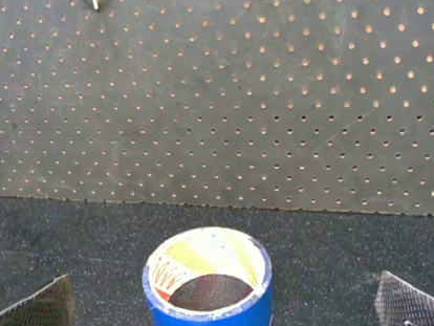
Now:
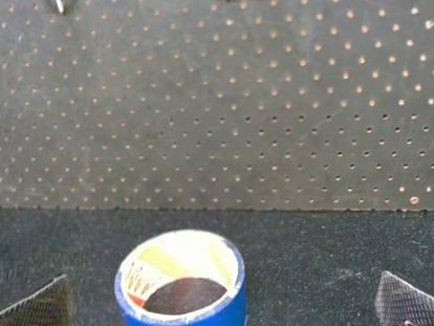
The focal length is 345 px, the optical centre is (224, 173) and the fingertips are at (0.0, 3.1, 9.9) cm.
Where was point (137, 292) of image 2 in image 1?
[163, 286]
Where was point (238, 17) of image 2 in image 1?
[271, 14]
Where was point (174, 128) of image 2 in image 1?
[202, 125]
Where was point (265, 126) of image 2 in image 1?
[294, 125]
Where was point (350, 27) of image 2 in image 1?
[386, 26]
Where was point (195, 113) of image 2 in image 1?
[224, 111]
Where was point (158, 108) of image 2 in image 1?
[187, 105]
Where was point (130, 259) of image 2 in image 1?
[157, 253]
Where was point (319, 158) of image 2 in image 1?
[348, 159]
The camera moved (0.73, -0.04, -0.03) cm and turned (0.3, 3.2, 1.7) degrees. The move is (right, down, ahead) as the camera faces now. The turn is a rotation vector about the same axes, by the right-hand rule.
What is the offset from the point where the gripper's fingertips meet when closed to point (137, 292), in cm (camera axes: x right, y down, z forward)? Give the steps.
Same point in image 1: (163, 286)
Lens distortion: small
With the camera's turn undone = (163, 286) rotated by (-0.3, -3.2, -1.7) degrees = (146, 291)
Parallax in x = 146 - 137 = 9 px, too small to triangulate
Estimated depth ≈ 26.3 cm
Right of the camera = (x - centre x) × depth / focal length = (137 - 224) × 26.3 / 345 = -6.6 cm
Down from the camera = (y - centre y) × depth / focal length = (292 - 173) × 26.3 / 345 = 9.1 cm
From the fingertips = (right, down, depth) - fingertips = (-6.6, 9.1, 26.3) - (0.0, 3.1, 9.9) = (-6.6, 6.0, 16.4) cm
Between the fingers? no
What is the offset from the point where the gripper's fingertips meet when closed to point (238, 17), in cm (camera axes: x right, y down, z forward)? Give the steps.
Same point in image 1: (271, 14)
Lens distortion: small
With the camera's turn undone = (271, 14) rotated by (-0.3, -3.2, -1.7) degrees = (247, 16)
Parallax in x = 247 - 238 = 9 px, too small to triangulate
Estimated depth ≈ 29.8 cm
Right of the camera = (x - centre x) × depth / focal length = (238 - 224) × 29.8 / 345 = 1.2 cm
Down from the camera = (y - centre y) × depth / focal length = (17 - 173) × 29.8 / 345 = -13.5 cm
From the fingertips = (right, down, depth) - fingertips = (1.2, -13.5, 29.8) - (0.0, 3.1, 9.9) = (1.2, -16.6, 19.9) cm
Between the fingers? no
